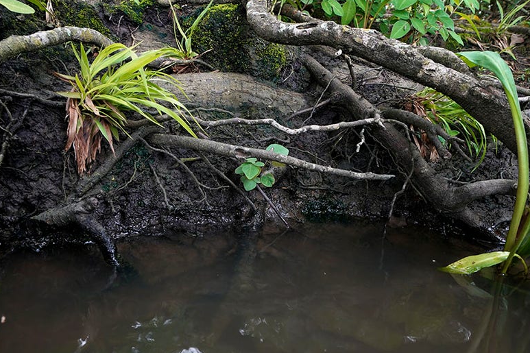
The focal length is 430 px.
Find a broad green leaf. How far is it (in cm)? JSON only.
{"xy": [520, 132], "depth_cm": 71.4}
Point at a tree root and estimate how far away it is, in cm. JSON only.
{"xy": [258, 154], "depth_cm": 81.9}
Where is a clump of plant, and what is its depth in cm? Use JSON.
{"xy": [116, 97], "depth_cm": 80.0}
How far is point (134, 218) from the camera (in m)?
0.929
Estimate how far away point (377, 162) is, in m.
1.075
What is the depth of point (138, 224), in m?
0.930
